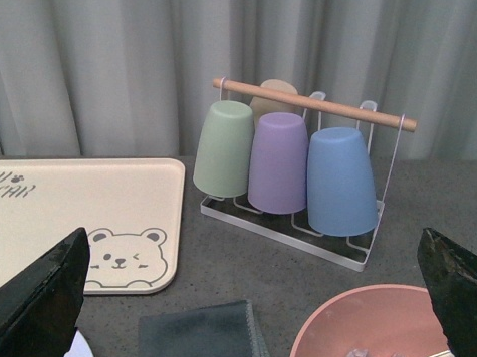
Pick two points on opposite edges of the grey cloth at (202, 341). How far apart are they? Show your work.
True size ≈ 12.1 cm
Edges: (139, 341), (264, 341)
Size in the image = 264 - 139 = 125 px
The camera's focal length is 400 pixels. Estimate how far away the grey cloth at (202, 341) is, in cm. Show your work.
Depth = focal length · true size / size in the image = 400 · 12.1 / 125 = 38.7 cm
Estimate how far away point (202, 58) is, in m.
0.64
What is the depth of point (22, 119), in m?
0.66
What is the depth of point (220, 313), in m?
0.40
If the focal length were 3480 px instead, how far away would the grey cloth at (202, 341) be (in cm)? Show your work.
Depth = focal length · true size / size in the image = 3480 · 12.1 / 125 = 336.9 cm
